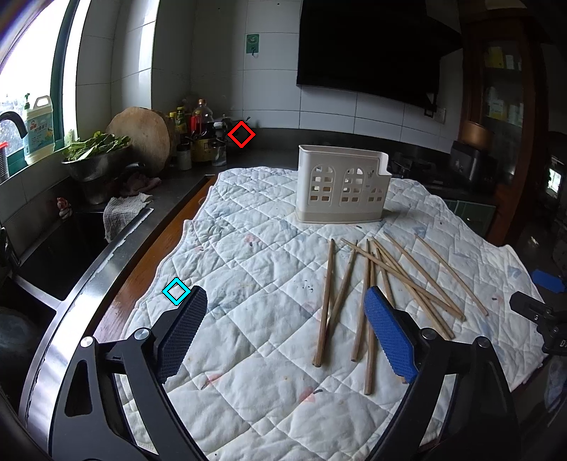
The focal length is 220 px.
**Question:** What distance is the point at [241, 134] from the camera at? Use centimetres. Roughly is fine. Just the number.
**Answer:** 100

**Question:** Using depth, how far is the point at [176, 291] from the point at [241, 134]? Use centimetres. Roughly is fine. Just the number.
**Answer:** 93

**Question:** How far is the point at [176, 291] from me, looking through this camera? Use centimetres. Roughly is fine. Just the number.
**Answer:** 26

